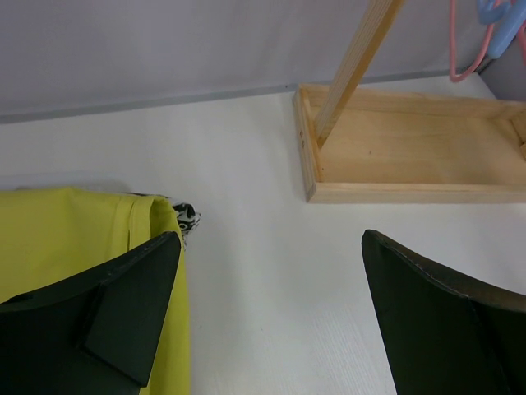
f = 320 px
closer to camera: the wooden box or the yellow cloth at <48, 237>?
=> the yellow cloth
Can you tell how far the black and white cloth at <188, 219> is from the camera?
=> 32.6 centimetres
